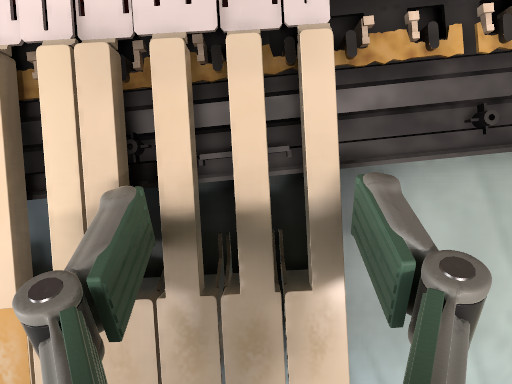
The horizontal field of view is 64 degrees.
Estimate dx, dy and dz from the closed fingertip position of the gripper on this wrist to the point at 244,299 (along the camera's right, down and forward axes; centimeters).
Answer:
(-0.3, 2.9, 1.6)

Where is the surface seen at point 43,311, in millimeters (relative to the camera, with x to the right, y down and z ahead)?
(-47, 26, 91)

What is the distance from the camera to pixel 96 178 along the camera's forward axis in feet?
0.493

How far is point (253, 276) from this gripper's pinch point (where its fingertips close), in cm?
2.5

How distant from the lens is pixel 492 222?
18.6 centimetres

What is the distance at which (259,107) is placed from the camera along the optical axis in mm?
148

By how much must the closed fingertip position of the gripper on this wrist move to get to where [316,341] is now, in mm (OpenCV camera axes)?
(24, 44, 15)

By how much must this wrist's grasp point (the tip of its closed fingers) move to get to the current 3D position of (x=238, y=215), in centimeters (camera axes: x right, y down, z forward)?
(-0.5, -0.2, 1.4)

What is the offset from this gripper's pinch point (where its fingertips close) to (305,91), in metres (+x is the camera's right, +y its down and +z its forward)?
(0.019, -0.047, 0.012)

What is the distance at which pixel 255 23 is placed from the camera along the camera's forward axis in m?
0.155

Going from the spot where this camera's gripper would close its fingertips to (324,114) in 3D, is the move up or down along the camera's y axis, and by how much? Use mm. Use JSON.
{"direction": "up", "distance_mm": 39}

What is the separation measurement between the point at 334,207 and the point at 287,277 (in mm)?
42

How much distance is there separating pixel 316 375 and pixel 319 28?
0.126 m

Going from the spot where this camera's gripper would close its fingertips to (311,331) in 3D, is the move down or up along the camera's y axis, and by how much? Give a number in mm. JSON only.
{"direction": "down", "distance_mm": 40}

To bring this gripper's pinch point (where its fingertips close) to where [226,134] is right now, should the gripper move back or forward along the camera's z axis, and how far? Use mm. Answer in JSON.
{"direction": "forward", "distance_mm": 41}

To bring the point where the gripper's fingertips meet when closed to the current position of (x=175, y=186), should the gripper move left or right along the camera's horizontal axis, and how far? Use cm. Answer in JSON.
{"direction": "left", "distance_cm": 2.8}

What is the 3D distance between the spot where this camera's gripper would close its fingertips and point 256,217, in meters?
0.014

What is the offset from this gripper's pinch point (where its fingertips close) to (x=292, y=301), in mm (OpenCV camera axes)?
(15, 29, 15)

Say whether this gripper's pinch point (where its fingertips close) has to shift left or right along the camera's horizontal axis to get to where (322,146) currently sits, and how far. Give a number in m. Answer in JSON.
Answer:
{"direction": "right", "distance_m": 0.025}
